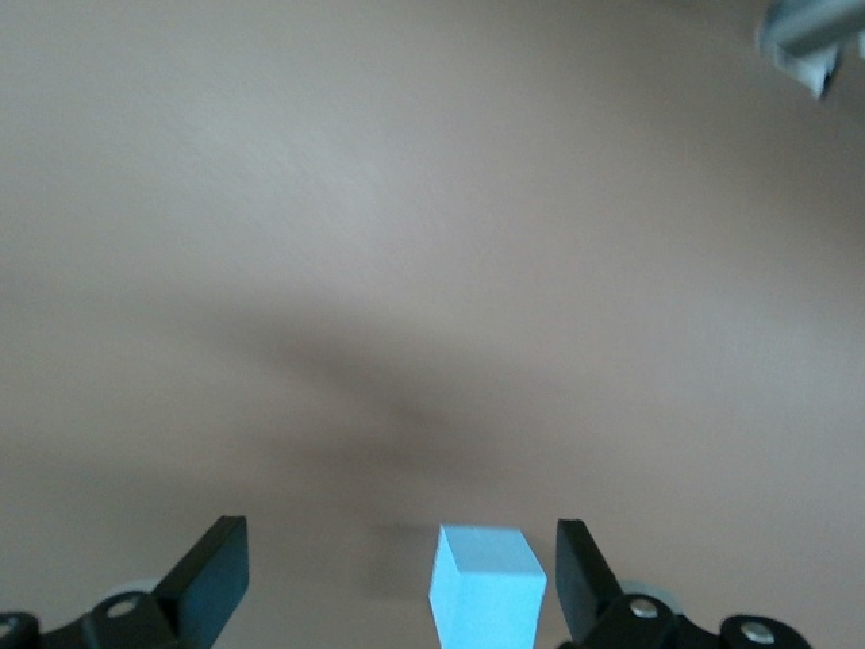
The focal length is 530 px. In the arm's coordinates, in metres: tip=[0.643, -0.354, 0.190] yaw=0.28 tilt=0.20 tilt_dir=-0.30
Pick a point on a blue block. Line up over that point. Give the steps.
Blue block: pixel (488, 588)
Going straight down, the gripper lands at: (373, 366)
Gap right in the picture ≈ 0.045 m
Gap up in the picture ≈ -0.079 m
Picture right, in the arm's axes = (cos(yaw), sin(yaw)) = (cos(0.28), sin(0.28)) = (0.961, 0.276)
Picture up, in the arm's axes = (-sin(yaw), cos(yaw)) = (-0.276, 0.961)
Move = gap right × picture right + gap up × picture up = 0.045 × (0.961, 0.276) + (-0.079) × (-0.276, 0.961) = (0.065, -0.063) m
New position = tip + move = (0.643, -0.354) + (0.065, -0.063) = (0.708, -0.417) m
Length of the move = √(0.065² + (-0.063)²) = 0.091 m
Already lined up (within 0.02 m)? 0.091 ≥ 0.02, so no
